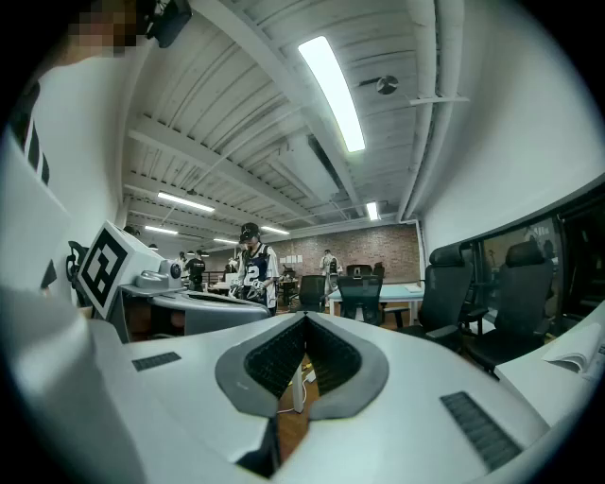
> Who's farther from the camera here, the spot at 336,205 or the spot at 285,246?
[a] the spot at 285,246
[b] the spot at 336,205
a
> Give me the depth of the spot at 261,218.
[a] 9.10 m
[b] 19.57 m
[c] 4.23 m
c
> Which of these is closer to the viewer: the spot at 304,237 or the spot at 279,186?
[a] the spot at 279,186
[b] the spot at 304,237
a
> I need the actual distance from the spot at 279,186 to the spot at 328,226, not the on-screen one.
[a] 2.11 m
[b] 1.03 m
[c] 4.32 m
a
> How far is the spot at 243,190 from me, looking through this camera?
[a] 13.14 m
[b] 2.79 m
[c] 6.06 m
b
> distance from camera to the spot at 328,226?
[a] 2.65 m
[b] 4.42 m
[c] 1.58 m
[d] 0.95 m
b
> What is the distance between the spot at 285,246 and the spot at 261,218, measured point to point?
[a] 3.02 m
[b] 1.42 m
b
> What's the distance between the spot at 243,190 and the spot at 304,237?
[a] 2.62 m
[b] 5.18 m
[c] 1.86 m
[d] 3.69 m
a
